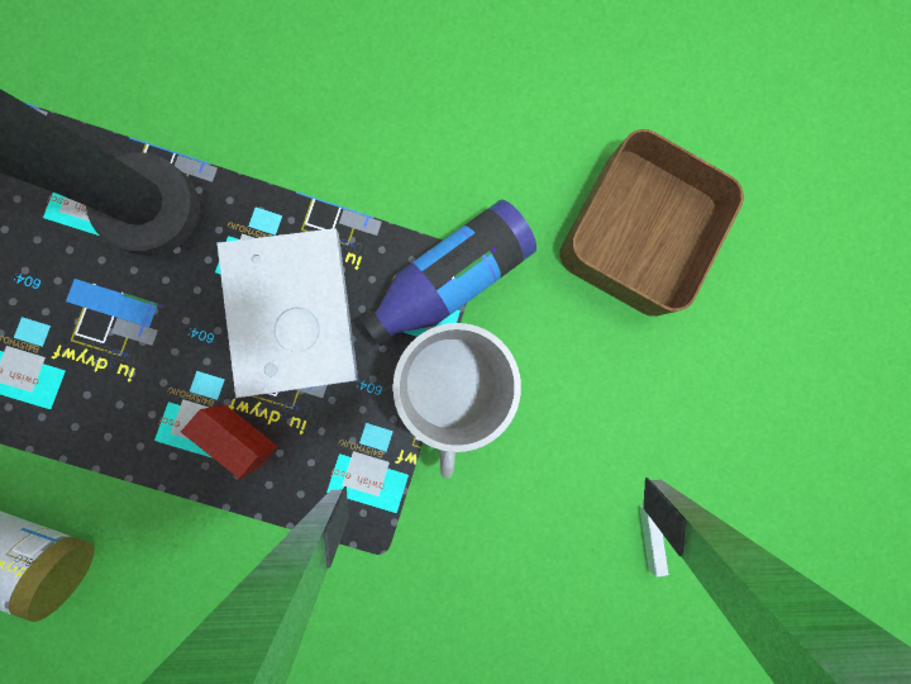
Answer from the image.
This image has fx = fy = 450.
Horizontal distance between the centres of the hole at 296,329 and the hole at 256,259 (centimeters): 7
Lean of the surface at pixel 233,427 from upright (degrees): 1
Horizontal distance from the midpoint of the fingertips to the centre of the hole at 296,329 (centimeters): 15
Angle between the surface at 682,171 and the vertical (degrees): 1
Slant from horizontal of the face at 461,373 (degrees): 0
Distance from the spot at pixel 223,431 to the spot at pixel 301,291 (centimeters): 13
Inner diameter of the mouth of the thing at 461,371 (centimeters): 9
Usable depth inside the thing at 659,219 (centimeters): 4
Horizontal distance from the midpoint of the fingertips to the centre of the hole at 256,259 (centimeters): 22
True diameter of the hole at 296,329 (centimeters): 4
